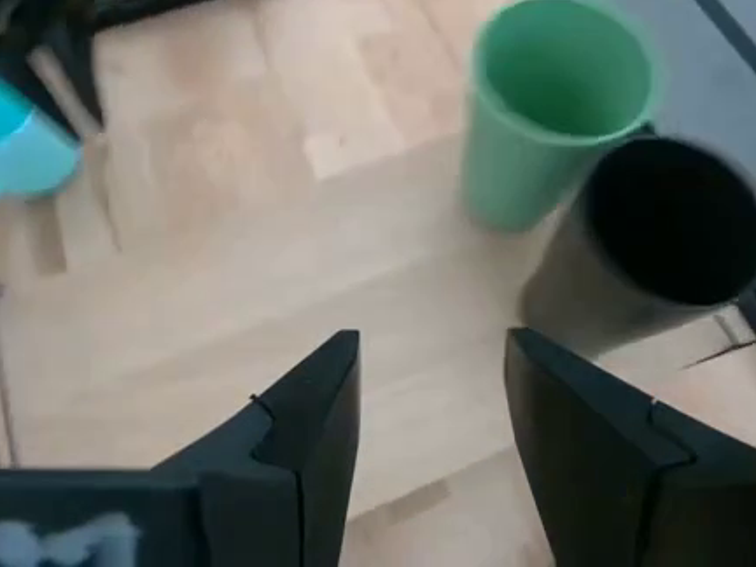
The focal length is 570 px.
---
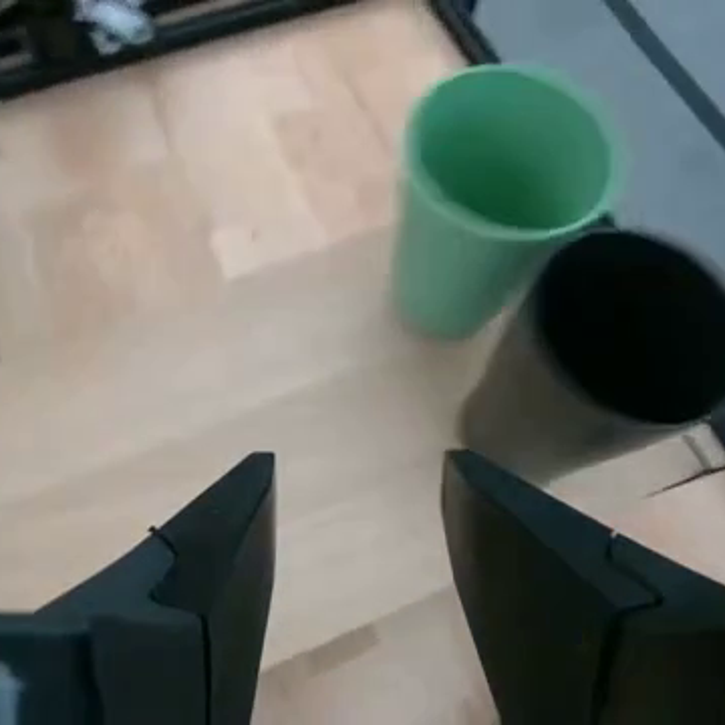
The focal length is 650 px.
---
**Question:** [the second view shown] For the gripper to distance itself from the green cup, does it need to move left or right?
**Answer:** left

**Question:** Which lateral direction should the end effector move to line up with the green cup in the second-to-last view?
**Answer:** right

